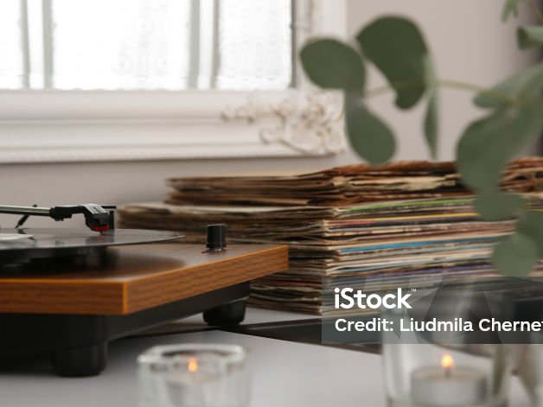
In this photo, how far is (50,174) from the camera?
1.35 m

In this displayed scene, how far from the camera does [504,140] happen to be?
0.57 meters

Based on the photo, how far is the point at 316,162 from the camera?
1.62 m

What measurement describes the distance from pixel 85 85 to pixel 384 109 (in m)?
0.53

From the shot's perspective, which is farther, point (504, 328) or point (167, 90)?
point (167, 90)

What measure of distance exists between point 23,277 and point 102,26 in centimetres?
74

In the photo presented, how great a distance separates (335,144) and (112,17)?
1.32 ft

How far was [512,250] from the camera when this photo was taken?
0.64m

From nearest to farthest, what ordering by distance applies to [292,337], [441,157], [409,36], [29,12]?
[409,36]
[292,337]
[29,12]
[441,157]

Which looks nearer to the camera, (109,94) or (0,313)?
(0,313)

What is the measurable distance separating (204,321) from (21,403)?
1.18ft

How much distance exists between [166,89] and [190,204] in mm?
232

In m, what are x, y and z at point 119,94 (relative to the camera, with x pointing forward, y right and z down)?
(1.39, -0.21, -0.15)

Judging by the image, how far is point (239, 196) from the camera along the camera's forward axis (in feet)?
4.02

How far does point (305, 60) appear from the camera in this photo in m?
0.59

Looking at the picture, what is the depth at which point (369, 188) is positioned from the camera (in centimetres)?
114

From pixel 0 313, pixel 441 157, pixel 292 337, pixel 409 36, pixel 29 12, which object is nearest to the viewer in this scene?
pixel 409 36

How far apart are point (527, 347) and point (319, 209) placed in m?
0.50

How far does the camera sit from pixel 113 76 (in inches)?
56.6

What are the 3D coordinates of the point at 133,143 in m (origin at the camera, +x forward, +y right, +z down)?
(1.40, -0.19, -0.08)

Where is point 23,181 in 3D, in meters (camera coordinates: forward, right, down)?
(1.32, -0.33, -0.03)

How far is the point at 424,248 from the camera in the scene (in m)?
1.19
